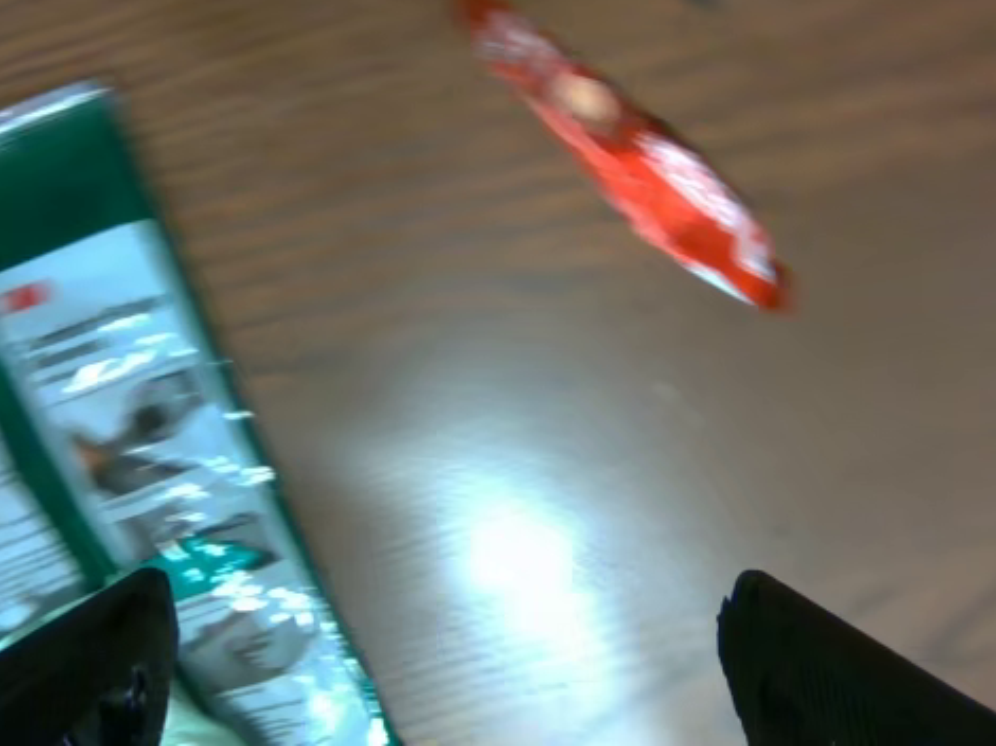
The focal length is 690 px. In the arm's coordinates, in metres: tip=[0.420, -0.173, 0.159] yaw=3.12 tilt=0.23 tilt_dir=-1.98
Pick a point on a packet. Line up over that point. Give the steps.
Packet: at (9, 365)
Where the gripper would land: (400, 346)
Error right in the picture ≈ -0.134 m
Error up in the picture ≈ -0.003 m
Picture right, in the arm's axes = (cos(yaw), sin(yaw)) = (cos(3.12), sin(3.12)) = (-1.000, 0.022)
Picture up, in the arm's axes = (-sin(yaw), cos(yaw)) = (-0.022, -1.000)
Move = error right · picture right + error up · picture up = -0.134 · (-1.000, 0.022) + (-0.003) · (-0.022, -1.000) = (0.134, 0.000) m
Goal = tip + move = (0.420, -0.173) + (0.134, 0.000) = (0.554, -0.173) m
Distance to move = √(0.134² + 0.000²) = 0.134 m
Lined up already (within 0.02 m)? 0.134 ≥ 0.02, so no
